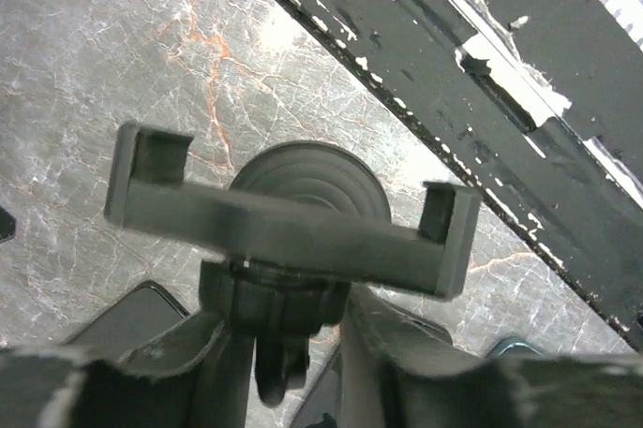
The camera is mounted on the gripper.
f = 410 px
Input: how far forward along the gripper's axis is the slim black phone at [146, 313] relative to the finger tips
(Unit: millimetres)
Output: 61
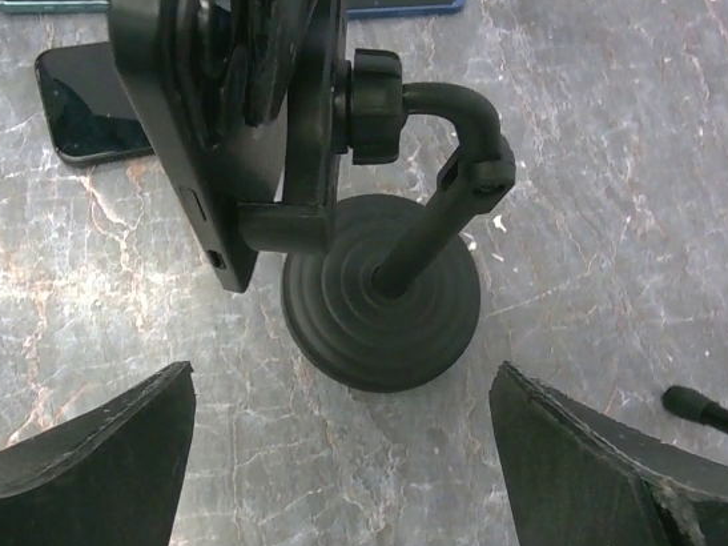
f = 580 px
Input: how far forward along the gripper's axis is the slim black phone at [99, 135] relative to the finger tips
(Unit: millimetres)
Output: 189
